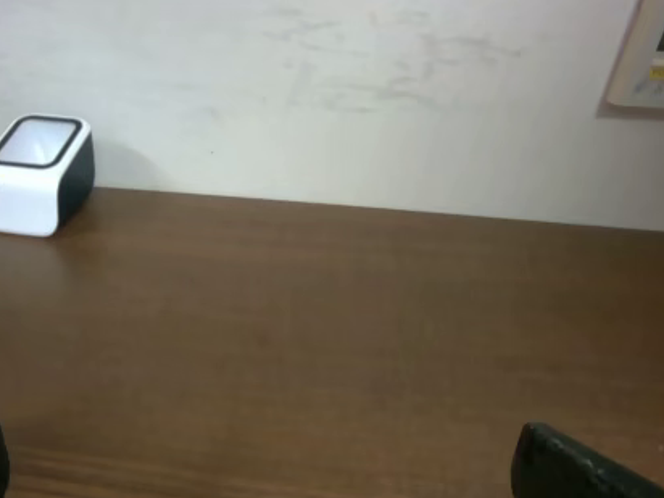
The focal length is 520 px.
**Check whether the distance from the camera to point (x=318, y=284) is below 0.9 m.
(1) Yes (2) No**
1

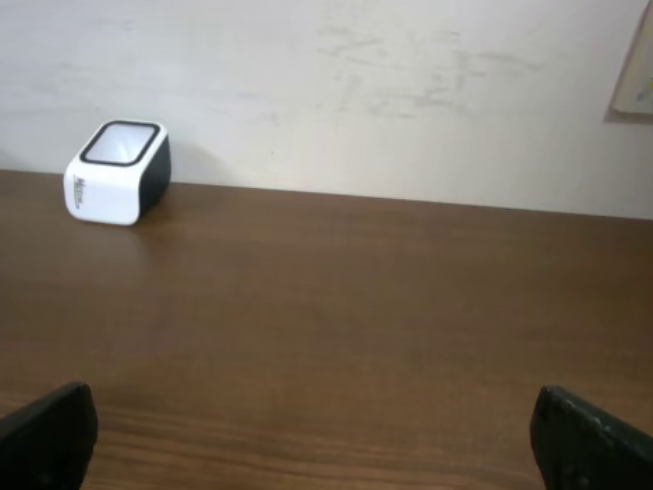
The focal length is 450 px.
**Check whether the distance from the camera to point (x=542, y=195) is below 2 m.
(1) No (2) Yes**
2

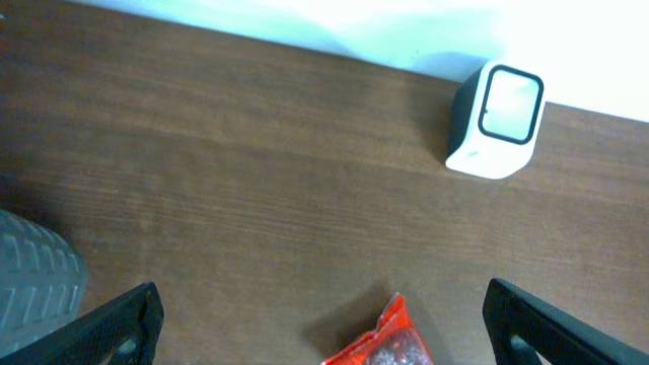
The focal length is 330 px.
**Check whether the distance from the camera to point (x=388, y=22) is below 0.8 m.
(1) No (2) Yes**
2

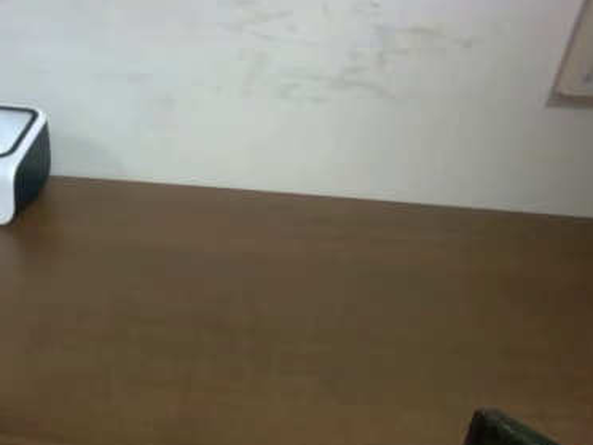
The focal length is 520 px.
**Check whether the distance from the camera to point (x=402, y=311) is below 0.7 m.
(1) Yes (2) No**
1

